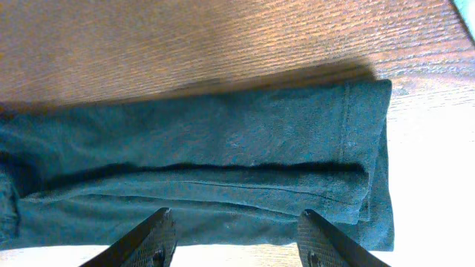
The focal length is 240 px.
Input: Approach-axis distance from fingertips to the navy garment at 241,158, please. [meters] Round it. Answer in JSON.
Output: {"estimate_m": 0.08}
